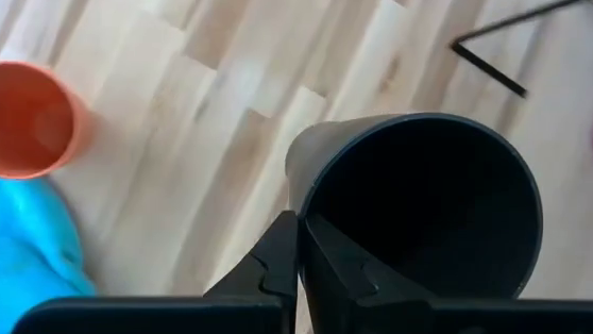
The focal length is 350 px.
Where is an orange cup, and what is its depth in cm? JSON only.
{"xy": [10, 118], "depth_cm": 27.5}
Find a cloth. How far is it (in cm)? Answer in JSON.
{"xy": [10, 256], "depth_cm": 28.2}
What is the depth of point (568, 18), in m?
0.287
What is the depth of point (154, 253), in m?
0.355
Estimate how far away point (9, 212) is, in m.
0.297
